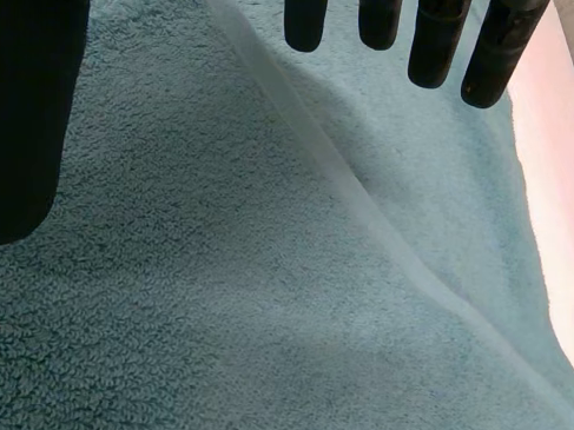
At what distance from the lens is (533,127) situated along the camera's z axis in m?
0.431

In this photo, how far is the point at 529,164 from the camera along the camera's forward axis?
396 millimetres

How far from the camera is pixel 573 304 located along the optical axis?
365mm

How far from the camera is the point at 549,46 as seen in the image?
55.5cm

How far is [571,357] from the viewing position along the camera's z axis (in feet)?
1.092

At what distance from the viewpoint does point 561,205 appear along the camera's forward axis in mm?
415

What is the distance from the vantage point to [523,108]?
16.93 inches
